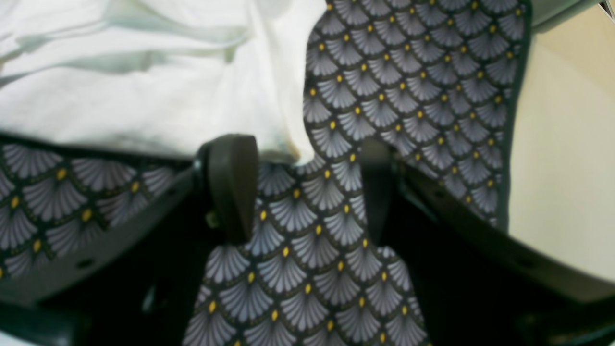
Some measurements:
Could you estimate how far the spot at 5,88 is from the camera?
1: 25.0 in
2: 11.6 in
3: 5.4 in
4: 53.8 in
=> 3
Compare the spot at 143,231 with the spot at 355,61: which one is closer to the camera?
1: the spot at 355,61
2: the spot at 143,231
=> 2
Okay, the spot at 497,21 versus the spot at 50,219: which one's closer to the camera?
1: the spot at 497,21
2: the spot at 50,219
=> 2
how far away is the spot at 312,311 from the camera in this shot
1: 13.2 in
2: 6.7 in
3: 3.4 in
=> 2
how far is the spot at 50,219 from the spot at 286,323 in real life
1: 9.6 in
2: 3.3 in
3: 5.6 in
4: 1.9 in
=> 3
